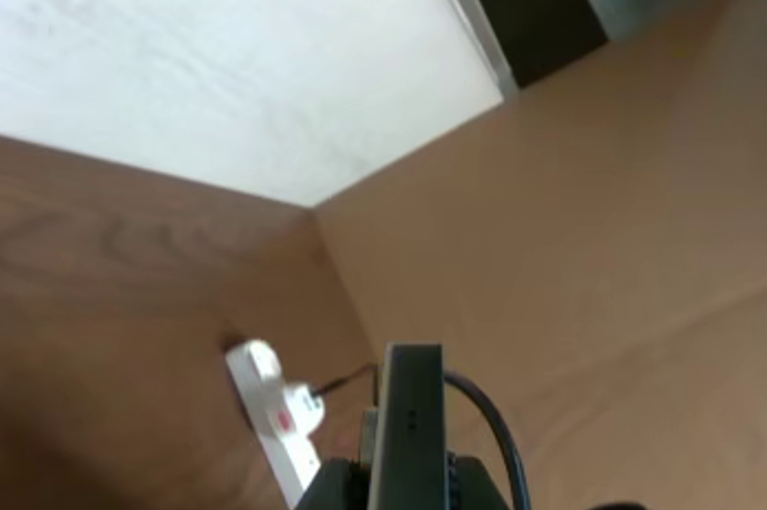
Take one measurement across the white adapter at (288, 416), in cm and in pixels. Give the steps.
Actual span ≈ 7.2 cm
Opposite edges: (254, 432), (320, 402)
Span in the image = √((320 - 254)² + (432 - 402)²) = 72 px
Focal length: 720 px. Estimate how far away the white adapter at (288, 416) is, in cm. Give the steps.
Distance from the camera = focal length · actual span / span in the image = 720 · 7.2 / 72 = 72.0 cm
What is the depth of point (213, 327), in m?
0.738
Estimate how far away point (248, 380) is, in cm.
71.9
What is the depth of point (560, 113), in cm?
105.4
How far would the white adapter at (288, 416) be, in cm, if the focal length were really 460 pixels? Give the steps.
Distance from the camera = focal length · actual span / span in the image = 460 · 7.2 / 72 = 46.0 cm
